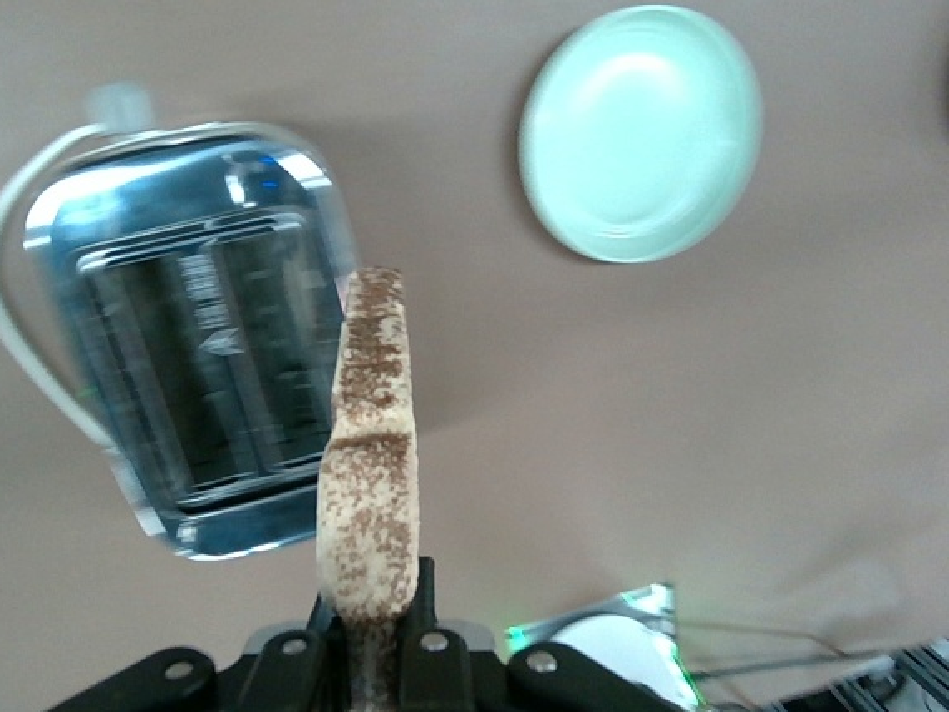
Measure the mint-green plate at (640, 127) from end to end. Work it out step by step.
True span: about 19.8 cm
Endpoints: (639, 7), (639, 260)
Span in pixels = 260 - 7 = 253 px
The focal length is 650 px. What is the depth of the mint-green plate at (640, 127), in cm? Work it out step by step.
Distance = focal length * true span / span in pixels = 650 * 19.8 / 253 = 50.9 cm
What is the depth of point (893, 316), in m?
0.66
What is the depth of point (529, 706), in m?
0.10
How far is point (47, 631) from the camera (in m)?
0.59
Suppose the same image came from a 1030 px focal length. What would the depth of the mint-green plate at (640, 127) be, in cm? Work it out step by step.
Distance = focal length * true span / span in pixels = 1030 * 19.8 / 253 = 80.6 cm
